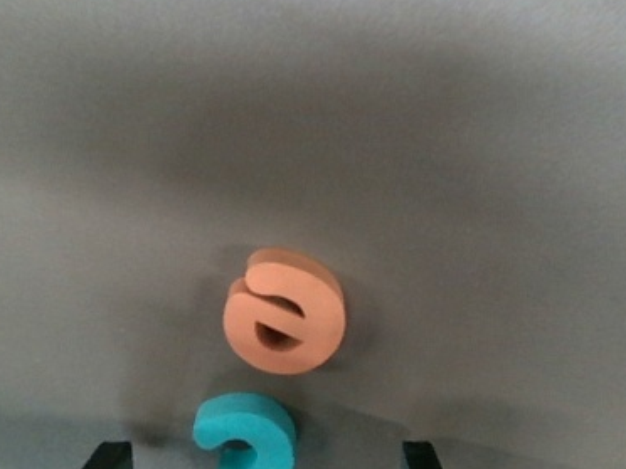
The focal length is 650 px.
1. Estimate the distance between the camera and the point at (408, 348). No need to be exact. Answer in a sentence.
Relative to the camera, the point at (408, 348) sits at a depth of 15 cm.
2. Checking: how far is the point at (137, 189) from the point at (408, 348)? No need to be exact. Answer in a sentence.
The point at (408, 348) lies at a distance from the point at (137, 189) of about 7 cm.
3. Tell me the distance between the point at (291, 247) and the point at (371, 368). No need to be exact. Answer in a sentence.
The real-world distance between the point at (291, 247) and the point at (371, 368) is approximately 3 cm.
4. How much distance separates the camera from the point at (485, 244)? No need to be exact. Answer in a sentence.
In this image, the depth of the point at (485, 244) is roughly 14 cm.
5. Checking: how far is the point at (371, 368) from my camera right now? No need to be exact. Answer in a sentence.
The depth at the point at (371, 368) is 15 cm.
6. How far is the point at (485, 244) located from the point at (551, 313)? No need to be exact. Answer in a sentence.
As the crow flies, the point at (485, 244) to the point at (551, 313) is 2 cm.
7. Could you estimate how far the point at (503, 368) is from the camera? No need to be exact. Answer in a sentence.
The range from the camera to the point at (503, 368) is 15 cm.
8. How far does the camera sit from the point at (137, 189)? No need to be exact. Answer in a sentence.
The depth of the point at (137, 189) is 13 cm.
